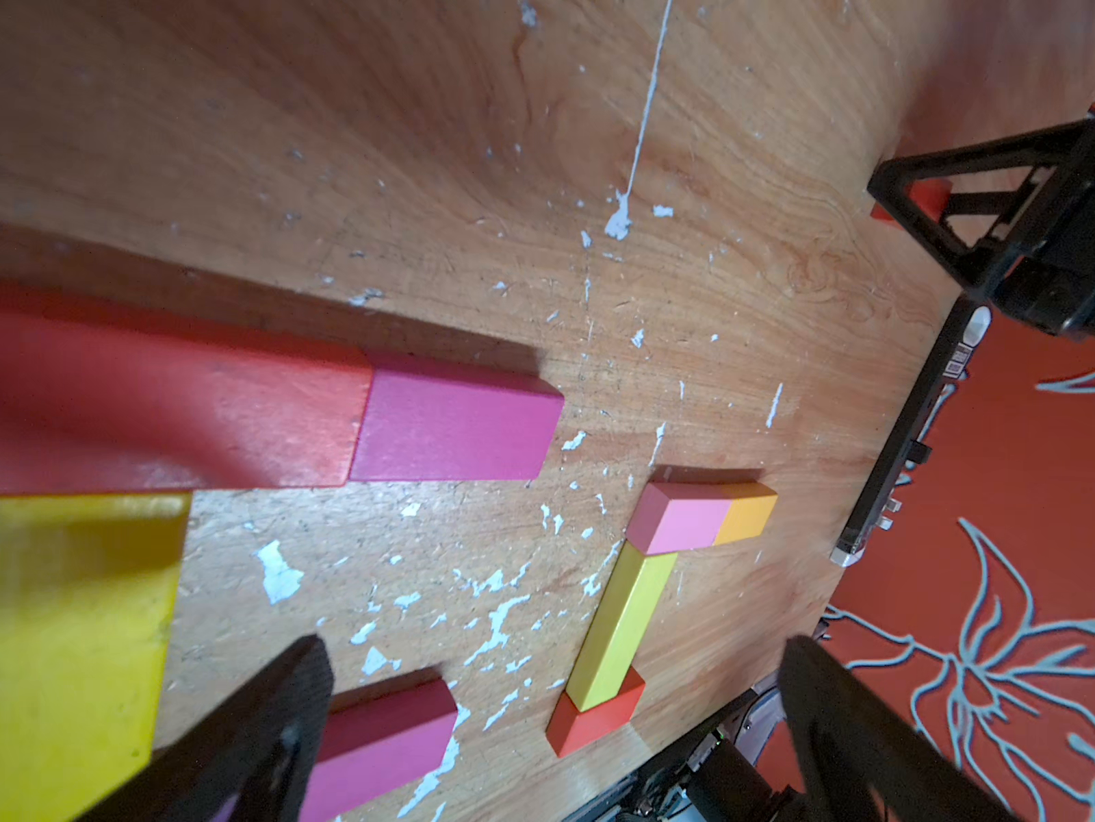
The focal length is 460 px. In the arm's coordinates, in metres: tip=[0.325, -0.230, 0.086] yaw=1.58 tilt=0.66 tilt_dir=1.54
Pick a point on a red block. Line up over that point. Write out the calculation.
Red block: at (104, 398)
Where the gripper would land: (419, 488)
Gap right in the picture ≈ -0.055 m
Gap up in the picture ≈ 0.054 m
Picture right, in the arm's axes = (cos(yaw), sin(yaw)) = (cos(1.58), sin(1.58)) = (-0.009, 1.000)
Picture up, in the arm's axes = (-sin(yaw), cos(yaw)) = (-1.000, -0.009)
Move = gap right × picture right + gap up × picture up = -0.055 × (-0.009, 1.000) + 0.054 × (-1.000, -0.009) = (-0.054, -0.055) m
Target = tip + move = (0.325, -0.230) + (-0.054, -0.055) = (0.271, -0.285) m
Length of the move = √((-0.054)² + (-0.055)²) = 0.077 m
Lined up before moving (within 0.02 m)? 0.077 ≥ 0.02, so no
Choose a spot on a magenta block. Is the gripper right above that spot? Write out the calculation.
Magenta block: at (451, 420)
Where the gripper would land: (419, 488)
Gap right in the picture ≈ 0.006 m
Gap up in the picture ≈ 0.028 m
Picture right, in the arm's axes = (cos(yaw), sin(yaw)) = (cos(1.58), sin(1.58)) = (-0.009, 1.000)
Picture up, in the arm's axes = (-sin(yaw), cos(yaw)) = (-1.000, -0.009)
Move = gap right × picture right + gap up × picture up = 0.006 × (-0.009, 1.000) + 0.028 × (-1.000, -0.009) = (-0.028, 0.006) m
Target = tip + move = (0.325, -0.230) + (-0.028, 0.006) = (0.297, -0.224) m
Length of the move = √((-0.028)² + 0.006²) = 0.029 m
Lined up (within 0.02 m)? 0.029 ≥ 0.02, so no
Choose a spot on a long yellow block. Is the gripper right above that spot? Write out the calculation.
Long yellow block: at (638, 580)
Where the gripper would land: (419, 488)
Gap right in the picture ≈ 0.091 m
Gap up in the picture ≈ -0.087 m
Picture right, in the arm's axes = (cos(yaw), sin(yaw)) = (cos(1.58), sin(1.58)) = (-0.009, 1.000)
Picture up, in the arm's axes = (-sin(yaw), cos(yaw)) = (-1.000, -0.009)
Move = gap right × picture right + gap up × picture up = 0.091 × (-0.009, 1.000) + (-0.087) × (-1.000, -0.009) = (0.086, 0.092) m
Target = tip + move = (0.325, -0.230) + (0.086, 0.092) = (0.411, -0.138) m
Length of the move = √(0.086² + 0.092²) = 0.126 m
Lined up (within 0.02 m)? 0.126 ≥ 0.02, so no
